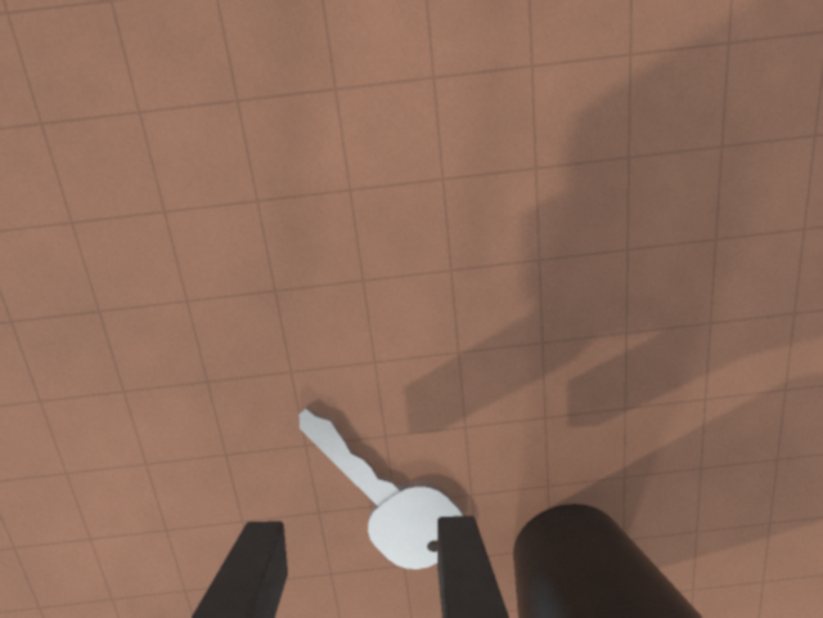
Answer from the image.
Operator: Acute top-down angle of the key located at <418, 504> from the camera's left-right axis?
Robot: 51°
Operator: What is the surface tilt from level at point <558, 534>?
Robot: 81°
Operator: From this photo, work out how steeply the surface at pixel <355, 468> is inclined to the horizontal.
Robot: 0°
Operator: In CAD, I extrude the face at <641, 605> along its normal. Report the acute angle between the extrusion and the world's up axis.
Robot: 81°
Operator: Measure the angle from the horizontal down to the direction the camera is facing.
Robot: 73°
